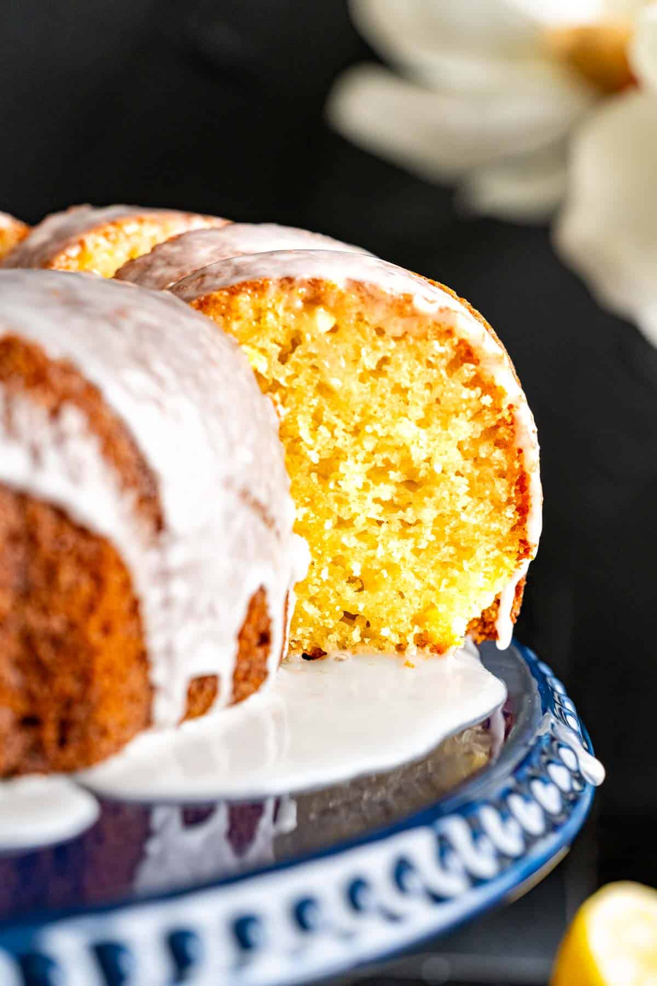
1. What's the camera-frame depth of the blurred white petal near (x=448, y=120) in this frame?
Around 470 mm
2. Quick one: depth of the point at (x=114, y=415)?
Around 491 mm
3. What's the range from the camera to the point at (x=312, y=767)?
Around 496 mm
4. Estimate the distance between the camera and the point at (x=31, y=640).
Around 486 mm
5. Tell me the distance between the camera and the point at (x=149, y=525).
Around 498 mm
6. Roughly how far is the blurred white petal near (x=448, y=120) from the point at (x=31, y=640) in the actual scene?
Around 189 mm
